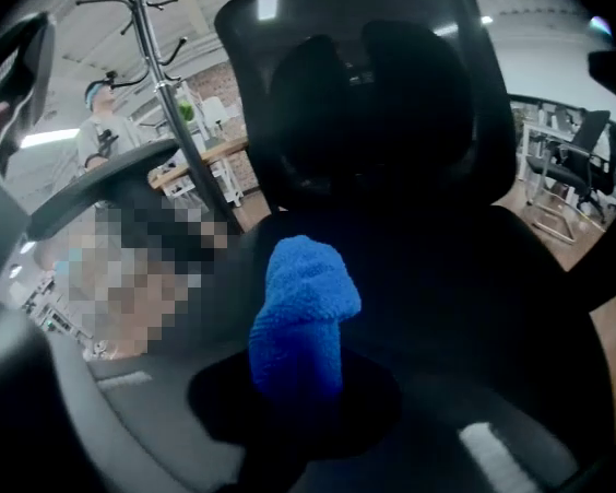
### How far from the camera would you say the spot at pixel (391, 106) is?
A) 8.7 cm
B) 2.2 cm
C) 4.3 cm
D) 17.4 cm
D) 17.4 cm

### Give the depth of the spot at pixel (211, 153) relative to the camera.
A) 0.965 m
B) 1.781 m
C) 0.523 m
C) 0.523 m

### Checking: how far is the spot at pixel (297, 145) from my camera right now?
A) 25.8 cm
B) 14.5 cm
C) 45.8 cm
A) 25.8 cm

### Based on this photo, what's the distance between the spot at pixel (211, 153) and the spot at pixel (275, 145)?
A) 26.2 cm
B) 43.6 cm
B) 43.6 cm

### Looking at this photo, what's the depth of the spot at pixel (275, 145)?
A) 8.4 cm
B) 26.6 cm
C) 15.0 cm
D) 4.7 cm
B) 26.6 cm

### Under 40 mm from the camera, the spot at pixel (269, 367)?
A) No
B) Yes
A) No

